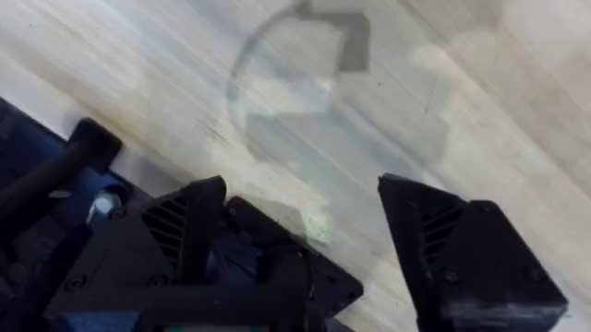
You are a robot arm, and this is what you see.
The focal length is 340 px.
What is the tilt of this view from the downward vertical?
28°

